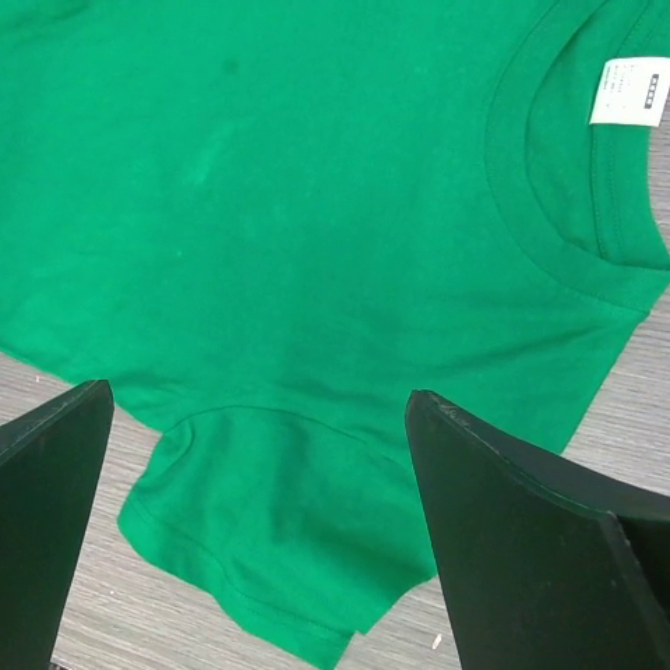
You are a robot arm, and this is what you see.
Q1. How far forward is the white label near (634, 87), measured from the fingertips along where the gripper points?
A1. Roughly 7.2 in.

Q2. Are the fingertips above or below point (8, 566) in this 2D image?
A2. Above.

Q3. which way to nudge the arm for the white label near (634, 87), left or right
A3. Right.

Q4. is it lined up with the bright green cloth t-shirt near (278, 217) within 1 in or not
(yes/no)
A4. No.

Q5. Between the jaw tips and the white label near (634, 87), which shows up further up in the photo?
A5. The white label near (634, 87).

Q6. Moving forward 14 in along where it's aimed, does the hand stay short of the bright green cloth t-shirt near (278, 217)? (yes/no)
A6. No.

